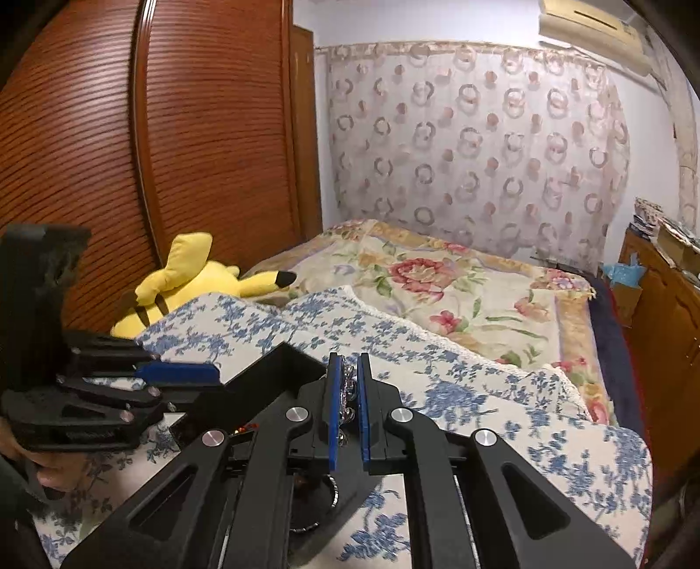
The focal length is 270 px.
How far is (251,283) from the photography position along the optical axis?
2.215 ft

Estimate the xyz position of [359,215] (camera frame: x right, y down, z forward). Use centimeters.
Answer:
(9.5, -66.7, 218.1)

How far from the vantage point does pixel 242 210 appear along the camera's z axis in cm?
100.1

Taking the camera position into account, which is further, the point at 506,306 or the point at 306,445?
the point at 506,306

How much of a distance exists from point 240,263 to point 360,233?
574 millimetres

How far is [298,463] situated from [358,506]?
0.126 m

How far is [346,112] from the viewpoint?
1.768m

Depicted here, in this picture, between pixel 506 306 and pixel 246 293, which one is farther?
pixel 506 306

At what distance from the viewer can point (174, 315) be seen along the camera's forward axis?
36.9cm

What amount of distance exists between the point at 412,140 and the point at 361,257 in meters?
1.160

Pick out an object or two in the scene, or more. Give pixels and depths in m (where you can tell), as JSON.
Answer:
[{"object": "silver links", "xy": [349, 385]}, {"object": "box", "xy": [271, 372], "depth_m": 0.223}, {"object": "wooden wardrobe", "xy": [153, 153], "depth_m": 0.589}]

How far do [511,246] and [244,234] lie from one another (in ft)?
5.663

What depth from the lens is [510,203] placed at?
1.532 meters

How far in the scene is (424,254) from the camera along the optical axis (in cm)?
116.6

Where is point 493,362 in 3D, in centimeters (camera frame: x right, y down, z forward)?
(36.1, 16.6, 58.9)

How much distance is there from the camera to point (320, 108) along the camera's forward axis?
1803 mm

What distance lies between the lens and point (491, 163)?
147.5cm

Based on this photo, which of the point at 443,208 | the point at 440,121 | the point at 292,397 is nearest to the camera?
the point at 292,397
